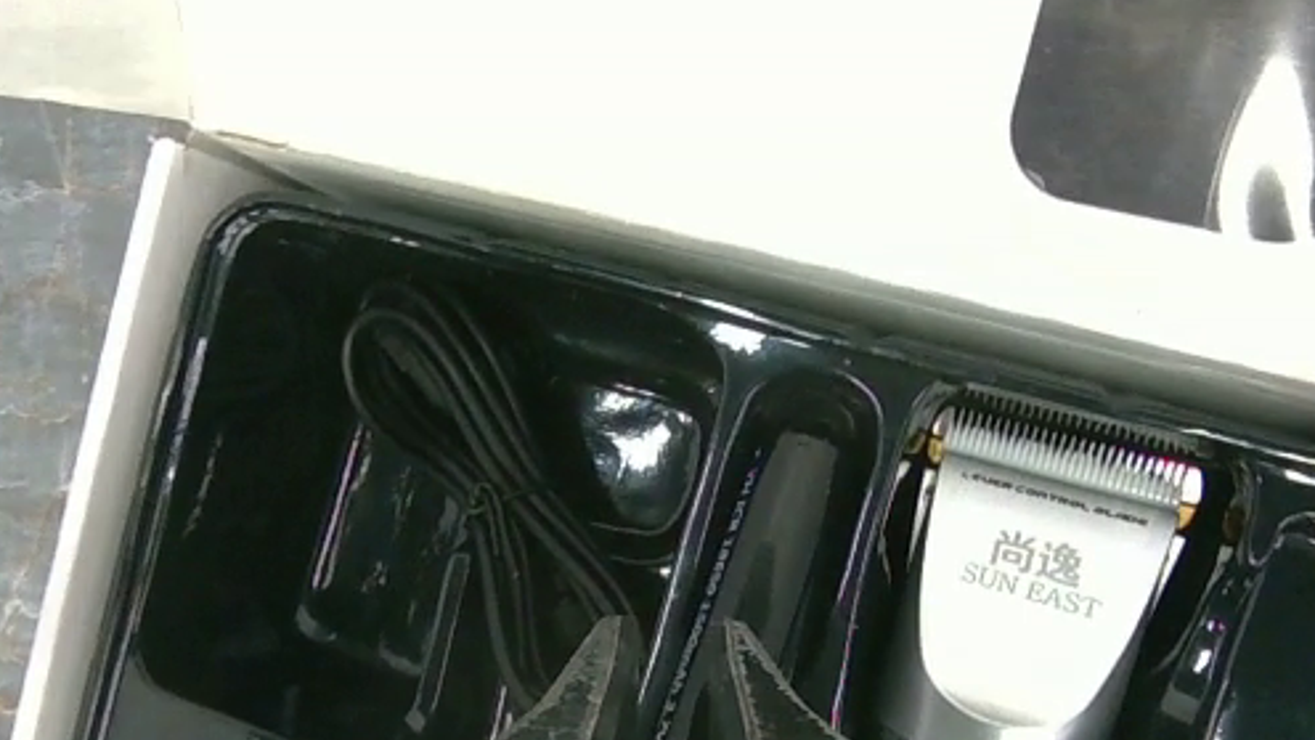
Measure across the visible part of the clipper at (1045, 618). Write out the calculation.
True size ≈ 3.7 cm
Endpoints: (906, 581), (1139, 643)
Size in the image = √((1139 - 906)² + (643 - 581)²) = 241 px
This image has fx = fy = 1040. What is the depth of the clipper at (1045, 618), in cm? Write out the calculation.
Depth = focal length × true size / size in the image = 1040 × 3.7 / 241 = 16.0 cm
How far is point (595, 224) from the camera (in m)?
0.169
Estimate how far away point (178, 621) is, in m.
0.204
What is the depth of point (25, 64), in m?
0.161
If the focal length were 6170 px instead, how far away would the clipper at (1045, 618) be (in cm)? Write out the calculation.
Depth = focal length × true size / size in the image = 6170 × 3.7 / 241 = 94.7 cm
